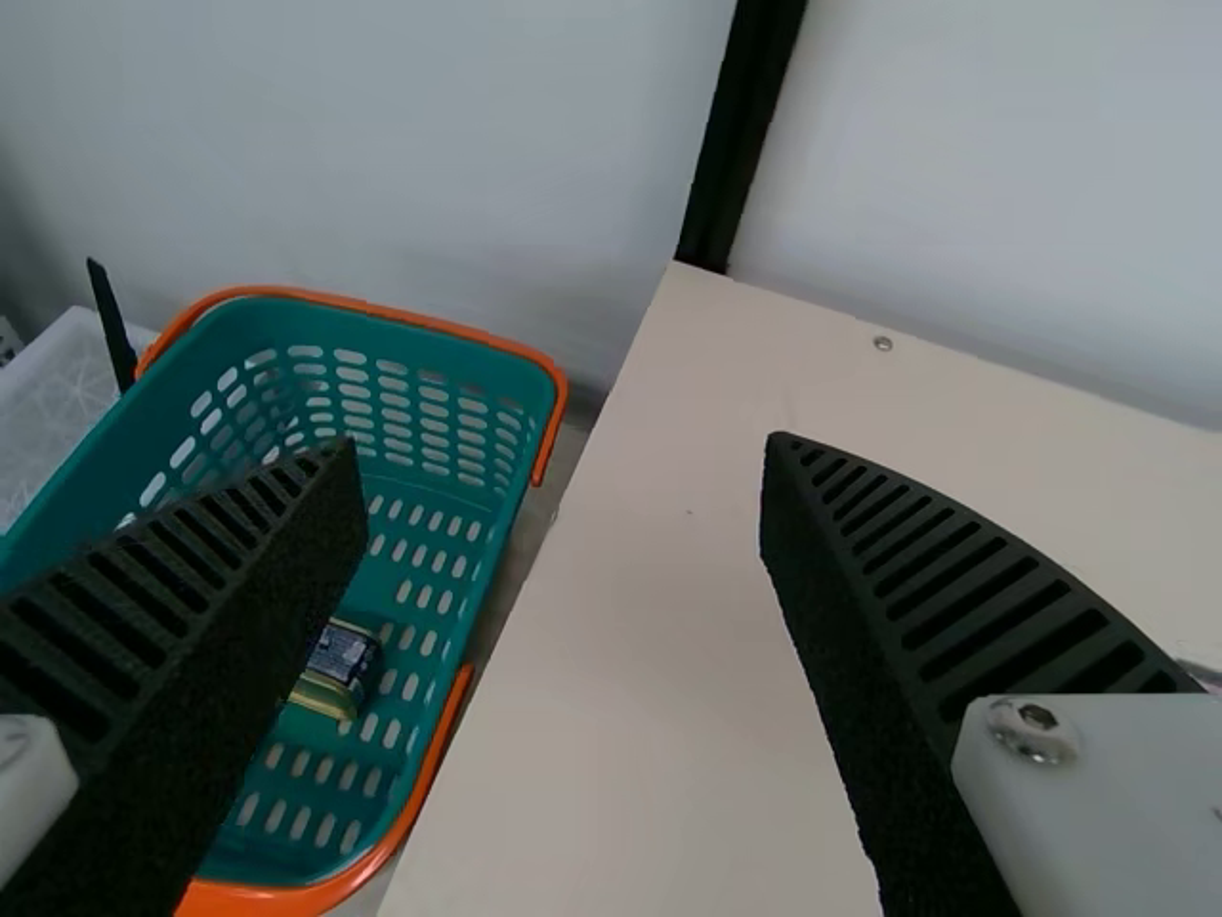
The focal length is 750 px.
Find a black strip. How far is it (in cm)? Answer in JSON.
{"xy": [753, 65], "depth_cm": 45.4}
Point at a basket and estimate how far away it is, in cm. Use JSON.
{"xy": [451, 409], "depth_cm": 61.0}
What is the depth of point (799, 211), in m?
0.564
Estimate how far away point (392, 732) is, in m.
0.549
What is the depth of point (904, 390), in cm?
51.9
